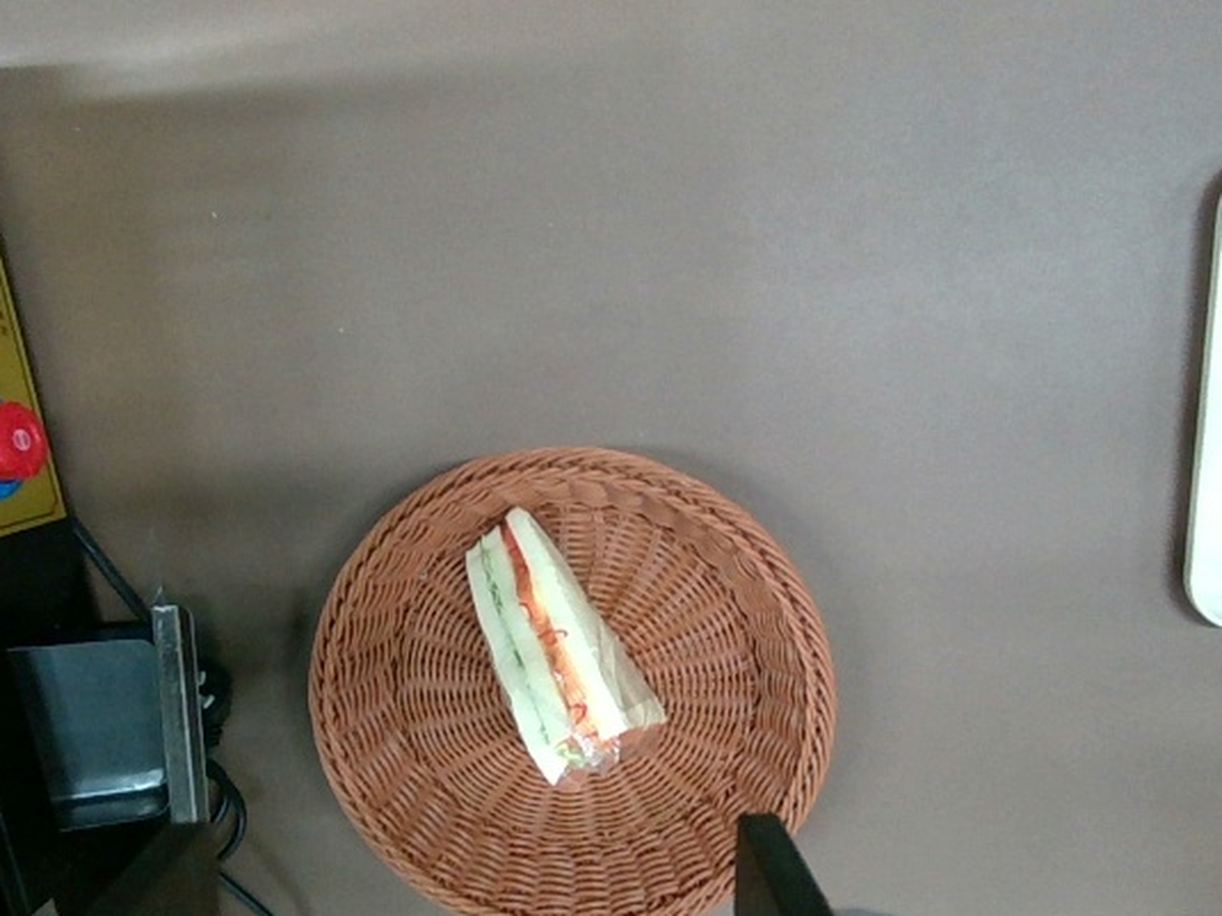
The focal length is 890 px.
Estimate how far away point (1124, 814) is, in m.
0.546
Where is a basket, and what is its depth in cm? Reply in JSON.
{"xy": [620, 857], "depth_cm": 54.7}
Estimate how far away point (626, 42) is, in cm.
46.7
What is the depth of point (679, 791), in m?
0.546
